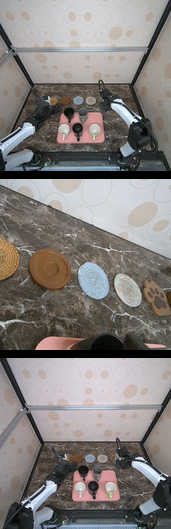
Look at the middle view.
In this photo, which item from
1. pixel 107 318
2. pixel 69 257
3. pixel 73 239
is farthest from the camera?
pixel 73 239

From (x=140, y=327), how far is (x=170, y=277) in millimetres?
362

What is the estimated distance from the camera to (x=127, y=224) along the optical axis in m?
0.587

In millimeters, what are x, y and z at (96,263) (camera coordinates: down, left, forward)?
(-1, -33, 414)

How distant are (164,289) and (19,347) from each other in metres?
0.555

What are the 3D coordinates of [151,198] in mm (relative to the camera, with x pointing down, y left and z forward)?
(-222, -234, 515)

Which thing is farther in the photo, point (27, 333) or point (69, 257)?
point (69, 257)

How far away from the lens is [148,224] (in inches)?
23.65

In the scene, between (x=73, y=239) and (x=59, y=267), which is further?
(x=73, y=239)

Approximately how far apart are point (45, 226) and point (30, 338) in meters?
0.290

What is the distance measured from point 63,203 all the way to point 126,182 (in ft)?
0.726

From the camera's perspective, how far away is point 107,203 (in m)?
0.504

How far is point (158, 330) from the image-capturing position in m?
0.410

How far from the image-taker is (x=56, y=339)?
0.222 metres

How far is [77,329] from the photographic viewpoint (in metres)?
0.270

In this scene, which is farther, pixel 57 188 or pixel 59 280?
pixel 57 188

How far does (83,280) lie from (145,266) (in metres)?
0.340

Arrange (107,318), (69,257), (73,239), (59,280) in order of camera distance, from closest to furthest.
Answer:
(59,280)
(107,318)
(69,257)
(73,239)

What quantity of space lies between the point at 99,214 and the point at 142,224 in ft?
0.657

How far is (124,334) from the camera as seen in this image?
1.092ft

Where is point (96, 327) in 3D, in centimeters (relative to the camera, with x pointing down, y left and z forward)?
(14.3, -2.5, 29.8)

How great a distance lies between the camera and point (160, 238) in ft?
2.210

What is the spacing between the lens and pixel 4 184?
0.388 meters
